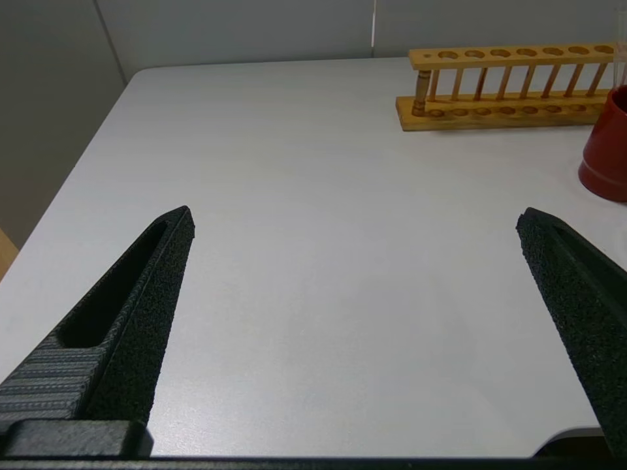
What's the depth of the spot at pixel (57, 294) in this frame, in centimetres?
30.5 centimetres
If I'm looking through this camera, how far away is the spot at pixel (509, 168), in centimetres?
39.5 centimetres
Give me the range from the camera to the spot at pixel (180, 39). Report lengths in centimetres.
52.8 centimetres
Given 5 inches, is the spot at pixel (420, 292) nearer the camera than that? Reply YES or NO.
NO
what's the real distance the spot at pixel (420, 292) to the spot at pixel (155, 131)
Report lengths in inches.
12.9 inches
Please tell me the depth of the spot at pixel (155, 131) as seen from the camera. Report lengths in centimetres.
45.3 centimetres
